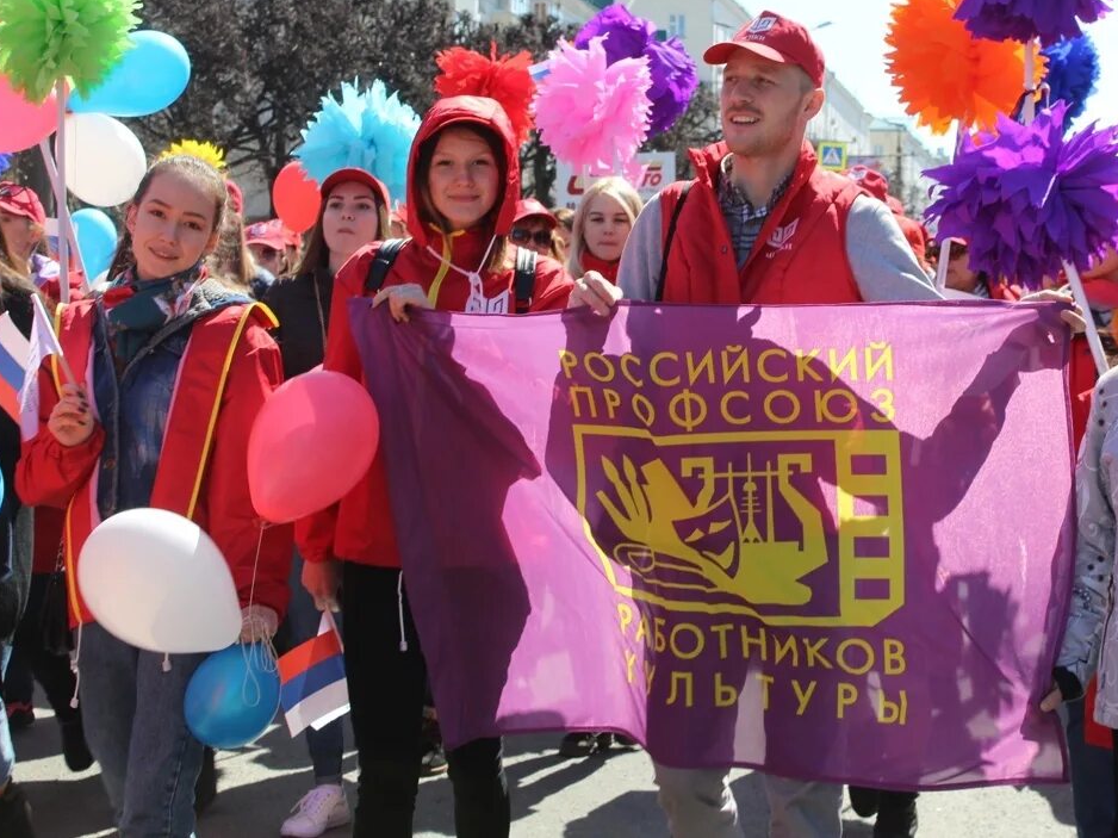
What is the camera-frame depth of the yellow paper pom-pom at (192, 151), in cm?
623.0
